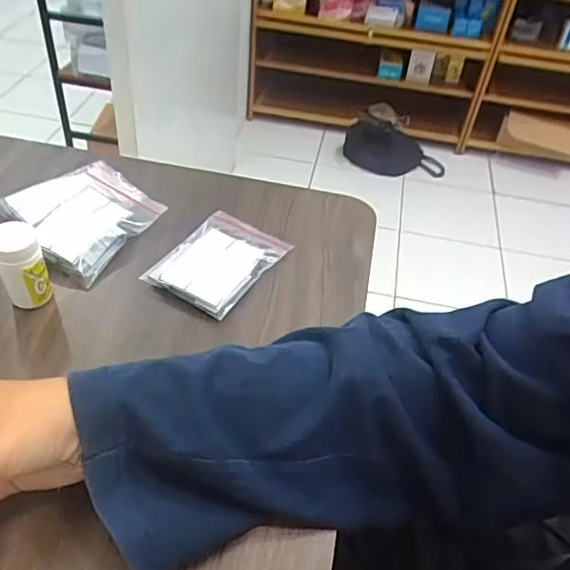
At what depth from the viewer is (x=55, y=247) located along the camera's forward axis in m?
0.402

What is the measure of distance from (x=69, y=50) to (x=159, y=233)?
1.282m

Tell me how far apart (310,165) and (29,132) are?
113.0 centimetres

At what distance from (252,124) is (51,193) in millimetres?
1913

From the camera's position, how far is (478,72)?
1.938 meters

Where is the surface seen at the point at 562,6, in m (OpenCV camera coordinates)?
(0.828, -0.827, 1.777)

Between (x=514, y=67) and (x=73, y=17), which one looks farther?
(x=514, y=67)

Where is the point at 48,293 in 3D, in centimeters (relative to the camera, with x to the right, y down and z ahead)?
(-16.2, 0.6, 38.2)

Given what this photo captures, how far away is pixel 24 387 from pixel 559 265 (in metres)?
1.829

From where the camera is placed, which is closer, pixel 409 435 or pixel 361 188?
pixel 409 435

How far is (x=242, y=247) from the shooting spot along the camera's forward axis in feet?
1.403

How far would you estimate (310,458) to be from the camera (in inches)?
11.11

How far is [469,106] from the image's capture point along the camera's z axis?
206.3cm

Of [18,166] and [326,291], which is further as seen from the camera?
[18,166]

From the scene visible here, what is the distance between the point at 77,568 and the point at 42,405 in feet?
0.276

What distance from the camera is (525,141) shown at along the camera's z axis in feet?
6.736

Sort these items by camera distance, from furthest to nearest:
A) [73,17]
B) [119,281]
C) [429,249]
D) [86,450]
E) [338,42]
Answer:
[338,42], [429,249], [73,17], [119,281], [86,450]

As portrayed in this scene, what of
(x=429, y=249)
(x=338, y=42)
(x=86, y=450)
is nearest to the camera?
(x=86, y=450)

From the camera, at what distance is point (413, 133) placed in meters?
2.112

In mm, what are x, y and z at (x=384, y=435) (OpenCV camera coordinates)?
(51, 77, 286)

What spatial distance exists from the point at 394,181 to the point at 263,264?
1.760 metres

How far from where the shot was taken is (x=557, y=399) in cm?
26.9

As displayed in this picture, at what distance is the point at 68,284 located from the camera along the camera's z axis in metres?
0.399
